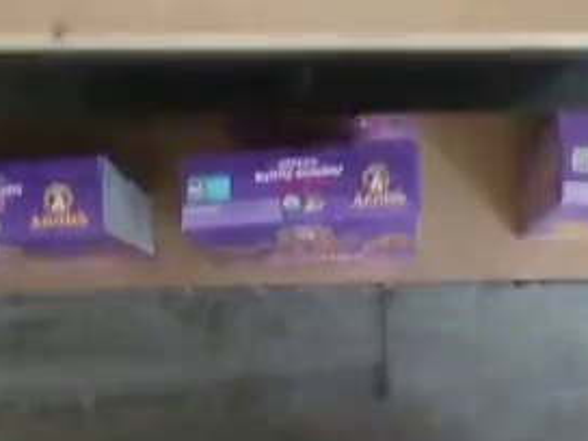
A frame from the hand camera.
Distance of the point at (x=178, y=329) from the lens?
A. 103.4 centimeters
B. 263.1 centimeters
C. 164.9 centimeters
A
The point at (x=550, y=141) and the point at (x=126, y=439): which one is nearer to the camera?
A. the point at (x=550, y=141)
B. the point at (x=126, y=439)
A
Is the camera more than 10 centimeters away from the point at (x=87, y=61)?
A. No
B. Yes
B
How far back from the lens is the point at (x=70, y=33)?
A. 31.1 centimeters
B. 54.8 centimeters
A
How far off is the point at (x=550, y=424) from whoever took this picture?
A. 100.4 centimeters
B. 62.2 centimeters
A
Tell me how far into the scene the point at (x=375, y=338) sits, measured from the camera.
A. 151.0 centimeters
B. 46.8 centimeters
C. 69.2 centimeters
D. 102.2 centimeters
D
